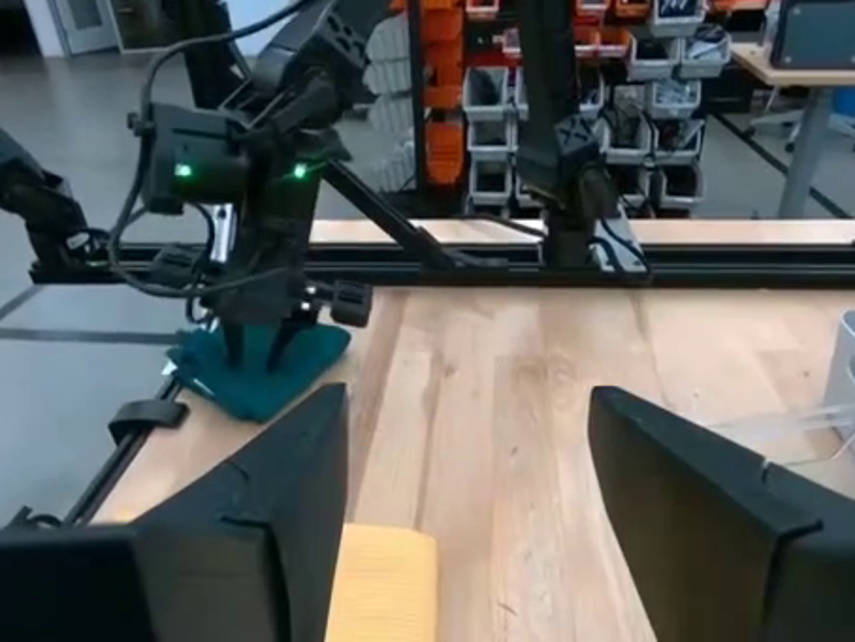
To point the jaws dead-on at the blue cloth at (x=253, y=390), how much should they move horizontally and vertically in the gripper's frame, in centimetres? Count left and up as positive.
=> 15.4, -19.3
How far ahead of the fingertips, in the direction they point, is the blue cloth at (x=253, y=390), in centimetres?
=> 36.4
